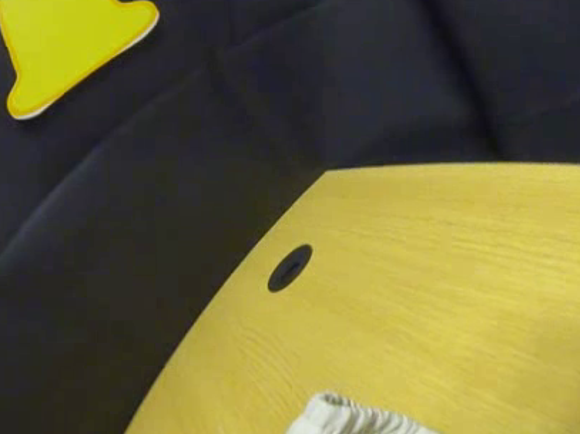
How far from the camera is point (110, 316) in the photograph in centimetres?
48.6

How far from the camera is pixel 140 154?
0.49 metres

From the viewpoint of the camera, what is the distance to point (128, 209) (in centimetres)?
49.4

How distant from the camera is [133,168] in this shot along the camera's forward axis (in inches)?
19.41
